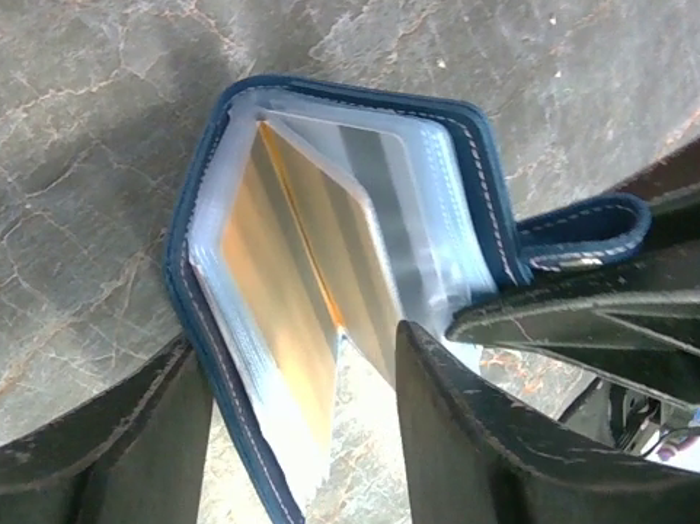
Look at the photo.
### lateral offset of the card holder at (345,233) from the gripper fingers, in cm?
Right 1.1 cm

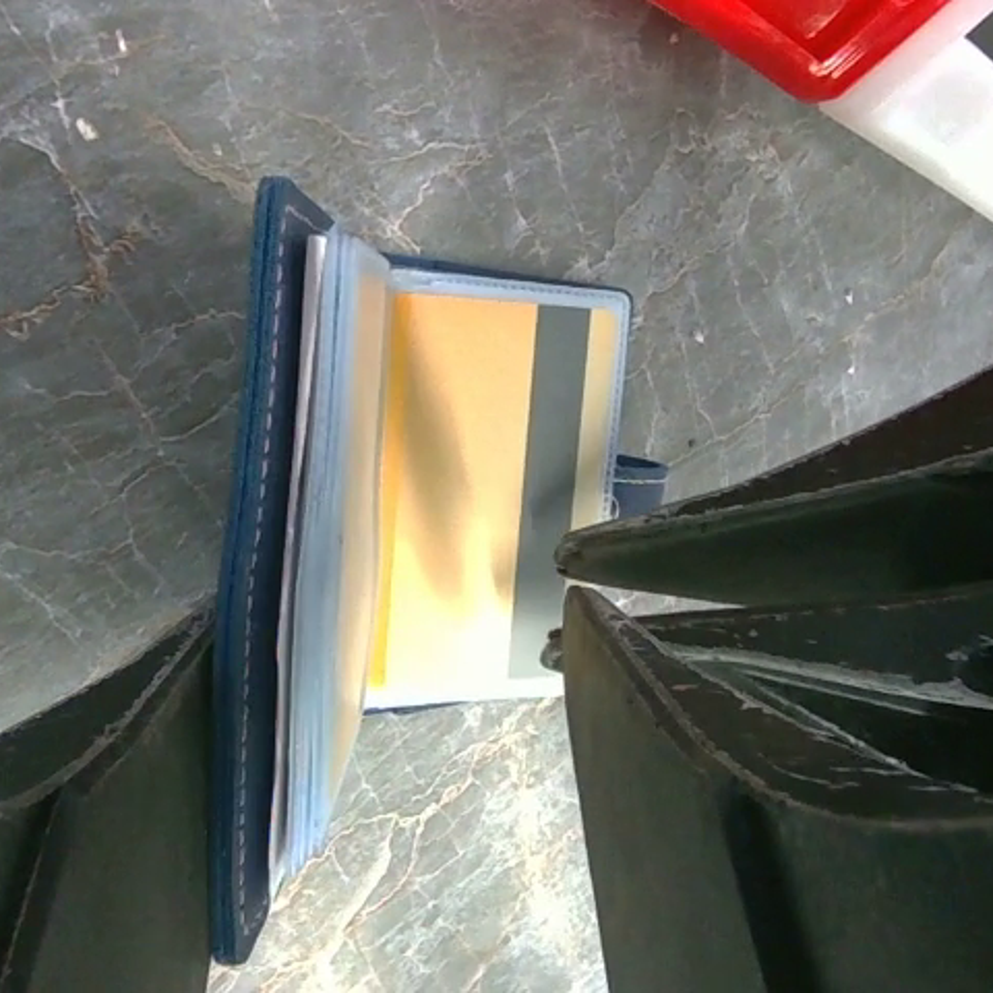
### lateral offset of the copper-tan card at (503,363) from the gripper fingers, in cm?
Right 2.1 cm

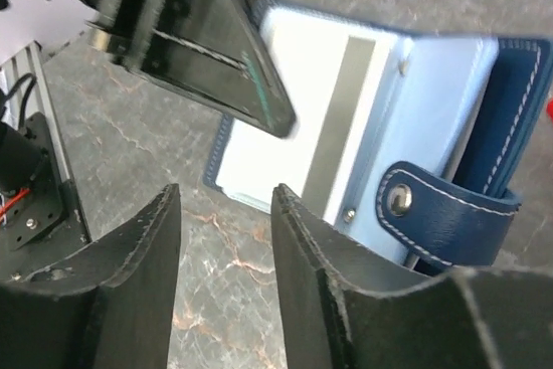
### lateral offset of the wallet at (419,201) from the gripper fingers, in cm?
Right 6.0 cm

